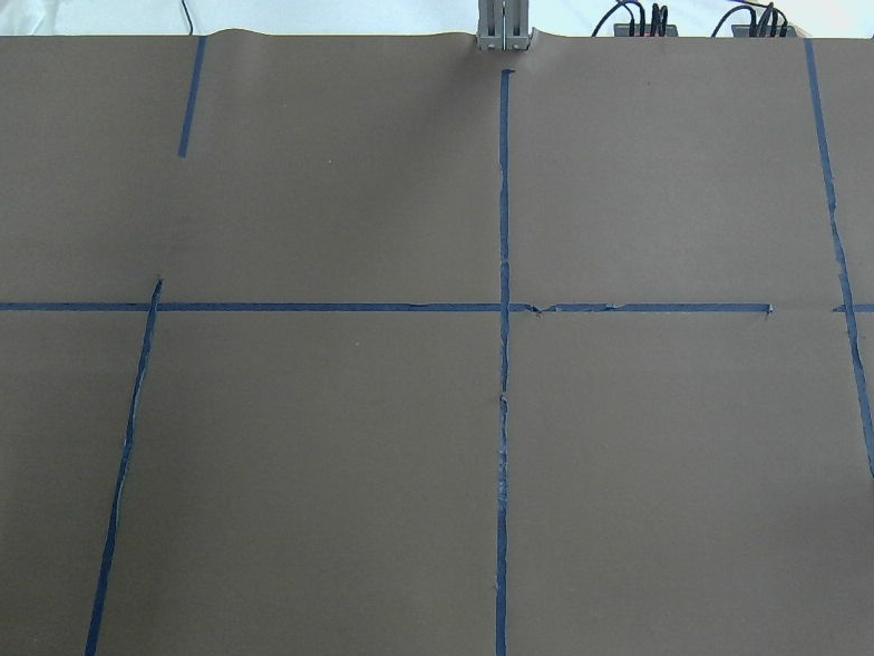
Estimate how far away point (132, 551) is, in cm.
79.3
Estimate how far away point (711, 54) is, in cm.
103.1
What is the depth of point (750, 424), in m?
0.85
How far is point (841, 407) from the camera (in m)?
0.86
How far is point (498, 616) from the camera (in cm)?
77.7
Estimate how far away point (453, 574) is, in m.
0.79
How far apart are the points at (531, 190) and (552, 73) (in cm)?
18.6
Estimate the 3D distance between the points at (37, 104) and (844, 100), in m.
1.03
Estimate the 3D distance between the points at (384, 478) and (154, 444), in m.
0.25
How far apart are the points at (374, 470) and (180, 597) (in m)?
0.23
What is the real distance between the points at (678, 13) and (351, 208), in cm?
61.9
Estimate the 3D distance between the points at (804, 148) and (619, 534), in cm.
55.0
